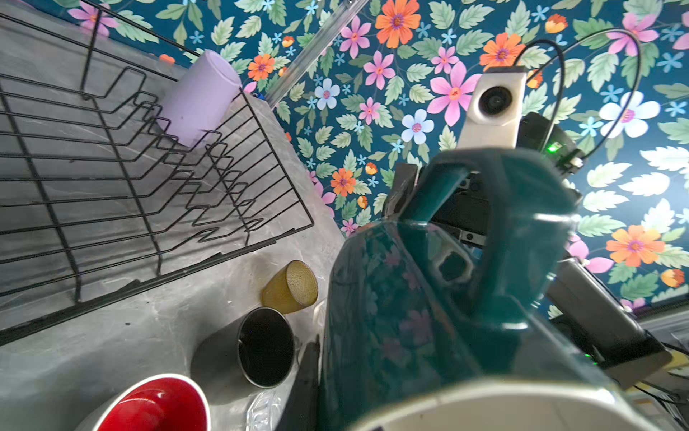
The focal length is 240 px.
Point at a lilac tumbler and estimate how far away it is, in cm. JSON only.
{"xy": [197, 102], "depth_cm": 36.3}
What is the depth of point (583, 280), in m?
0.284
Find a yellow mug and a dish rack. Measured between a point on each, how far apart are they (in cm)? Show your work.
Yellow mug: at (290, 291), depth ≈ 35.9 cm
Dish rack: at (125, 210), depth ≈ 31.2 cm
Gap across the image ≈ 23.4 cm
Depth gap = 35.9 - 31.2 = 4.7 cm
Straight-line distance = √(gap across the image² + depth gap²) = √(23.4² + 4.7²) = 23.9 cm
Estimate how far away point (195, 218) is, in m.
0.386
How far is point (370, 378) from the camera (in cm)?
5.6
